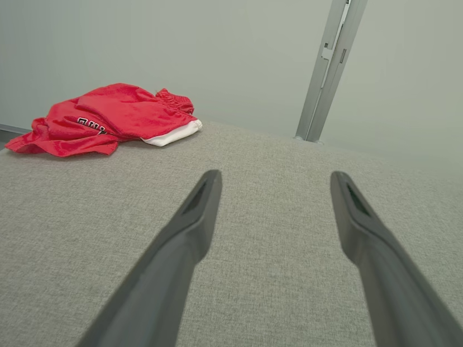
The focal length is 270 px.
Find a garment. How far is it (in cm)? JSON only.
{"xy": [117, 114], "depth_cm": 35.2}
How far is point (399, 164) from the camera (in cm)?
47.3
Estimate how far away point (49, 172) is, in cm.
28.4
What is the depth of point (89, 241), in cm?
22.3
